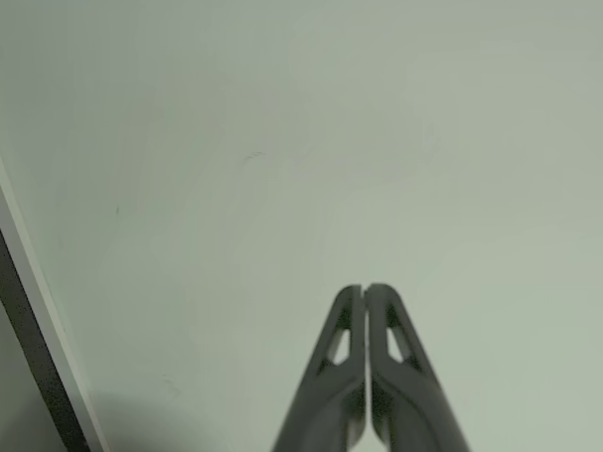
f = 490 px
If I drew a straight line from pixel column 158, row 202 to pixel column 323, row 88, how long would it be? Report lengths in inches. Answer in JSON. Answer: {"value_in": 10}
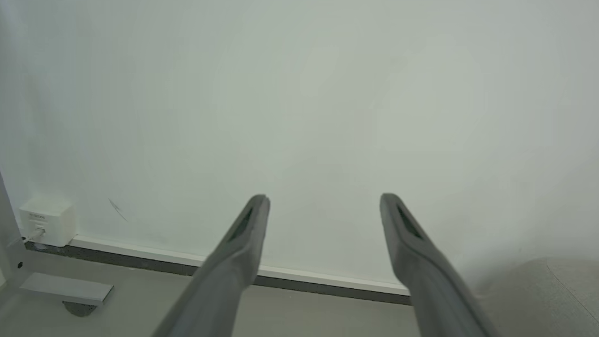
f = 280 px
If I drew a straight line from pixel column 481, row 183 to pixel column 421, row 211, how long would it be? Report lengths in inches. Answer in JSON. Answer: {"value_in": 6}
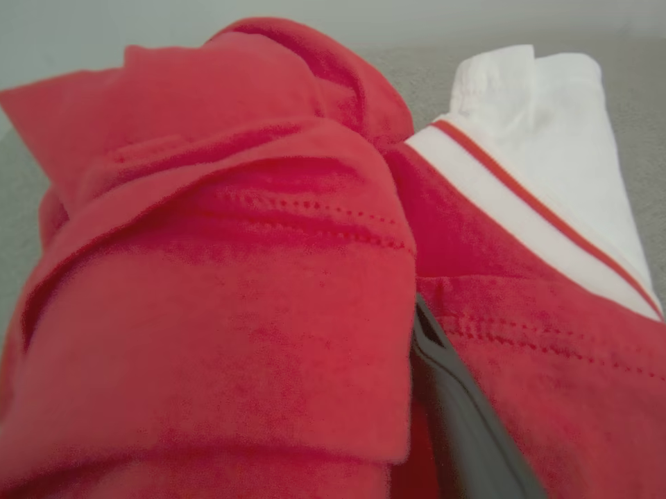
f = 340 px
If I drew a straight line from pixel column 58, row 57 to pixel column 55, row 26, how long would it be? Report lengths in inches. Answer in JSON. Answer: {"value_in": 1}
